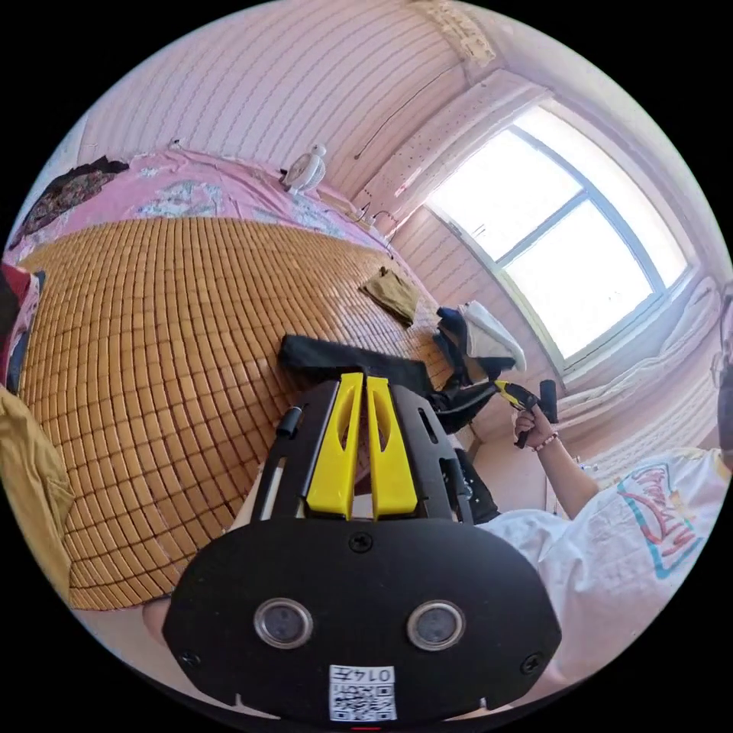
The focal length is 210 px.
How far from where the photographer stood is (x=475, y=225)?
142.9 cm

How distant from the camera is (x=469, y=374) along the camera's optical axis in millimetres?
830

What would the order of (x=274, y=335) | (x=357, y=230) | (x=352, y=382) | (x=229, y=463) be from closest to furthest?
1. (x=352, y=382)
2. (x=229, y=463)
3. (x=274, y=335)
4. (x=357, y=230)

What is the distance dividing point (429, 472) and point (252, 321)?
1.461 feet

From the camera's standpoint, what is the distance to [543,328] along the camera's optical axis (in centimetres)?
136.4

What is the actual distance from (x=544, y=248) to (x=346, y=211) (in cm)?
151.8

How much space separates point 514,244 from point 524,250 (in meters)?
0.095

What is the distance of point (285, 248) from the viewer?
59.0 centimetres

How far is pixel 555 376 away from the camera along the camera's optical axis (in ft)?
4.130

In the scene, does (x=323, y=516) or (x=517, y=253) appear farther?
(x=517, y=253)

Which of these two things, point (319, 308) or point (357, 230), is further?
point (357, 230)

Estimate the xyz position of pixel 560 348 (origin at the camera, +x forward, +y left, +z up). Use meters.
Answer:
(1.308, -1.535, 0.207)

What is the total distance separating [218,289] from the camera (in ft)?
1.239

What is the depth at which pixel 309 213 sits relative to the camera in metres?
0.845

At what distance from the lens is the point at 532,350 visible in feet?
4.315

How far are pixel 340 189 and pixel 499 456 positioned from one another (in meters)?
2.628

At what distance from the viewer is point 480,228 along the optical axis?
1.415 m

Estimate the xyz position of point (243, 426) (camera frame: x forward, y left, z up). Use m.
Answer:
(0.296, 0.196, -0.081)

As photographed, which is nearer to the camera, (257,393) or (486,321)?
(257,393)

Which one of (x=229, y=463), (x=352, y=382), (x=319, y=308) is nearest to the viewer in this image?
(x=352, y=382)

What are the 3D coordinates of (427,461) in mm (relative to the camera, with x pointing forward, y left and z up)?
(73, -21, -32)

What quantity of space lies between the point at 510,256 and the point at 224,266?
6.172 feet

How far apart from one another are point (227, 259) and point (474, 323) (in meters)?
0.811
